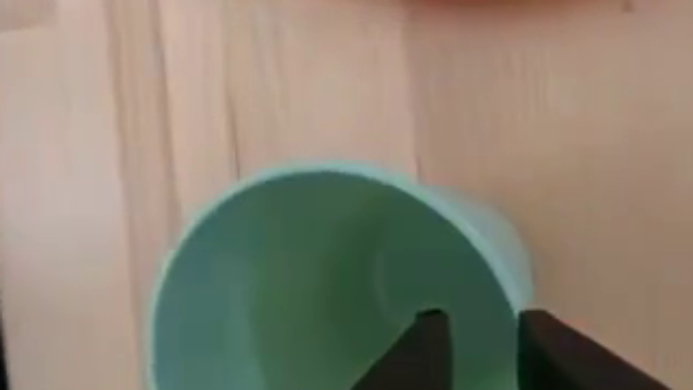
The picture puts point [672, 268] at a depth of 19.8cm.
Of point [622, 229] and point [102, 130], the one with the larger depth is point [102, 130].
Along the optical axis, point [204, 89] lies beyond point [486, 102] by 3.4cm.
